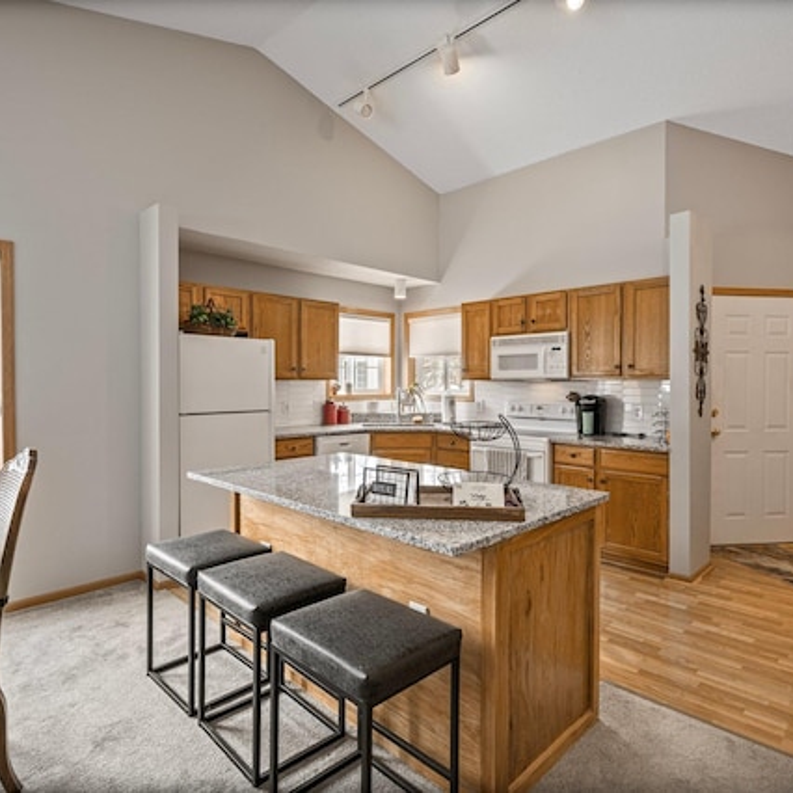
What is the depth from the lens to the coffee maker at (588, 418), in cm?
464.5
